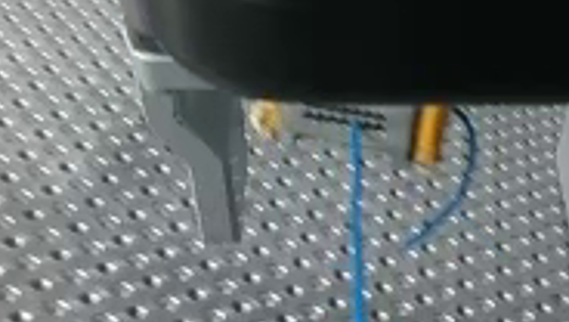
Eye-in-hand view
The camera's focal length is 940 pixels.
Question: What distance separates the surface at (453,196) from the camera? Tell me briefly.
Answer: The camera is separated from the surface at (453,196) by 20.0 in.

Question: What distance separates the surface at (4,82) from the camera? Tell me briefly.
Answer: The camera is separated from the surface at (4,82) by 19.9 in.

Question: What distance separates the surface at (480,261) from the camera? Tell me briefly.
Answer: The camera is separated from the surface at (480,261) by 18.5 in.

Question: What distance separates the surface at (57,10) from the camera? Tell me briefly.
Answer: The camera is separated from the surface at (57,10) by 22.8 in.

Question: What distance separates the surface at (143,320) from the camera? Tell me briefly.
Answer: The camera is separated from the surface at (143,320) by 15.2 in.

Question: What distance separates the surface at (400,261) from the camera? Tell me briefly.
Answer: The camera is separated from the surface at (400,261) by 17.9 in.

